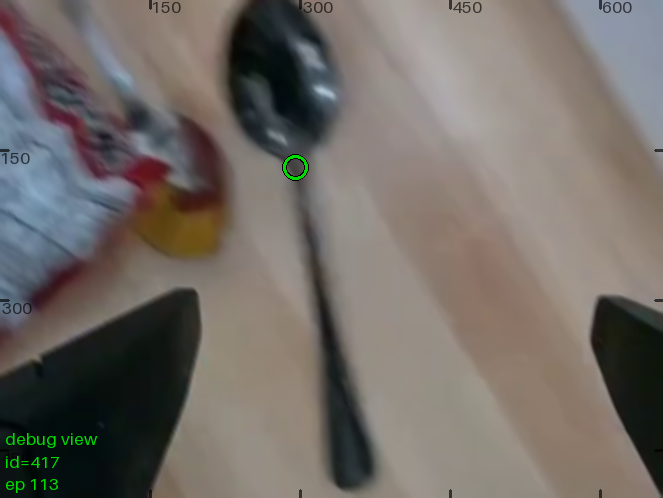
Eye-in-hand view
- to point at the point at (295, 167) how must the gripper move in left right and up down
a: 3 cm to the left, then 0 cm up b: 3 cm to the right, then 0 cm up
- a
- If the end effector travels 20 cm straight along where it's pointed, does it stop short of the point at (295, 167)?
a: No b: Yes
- a
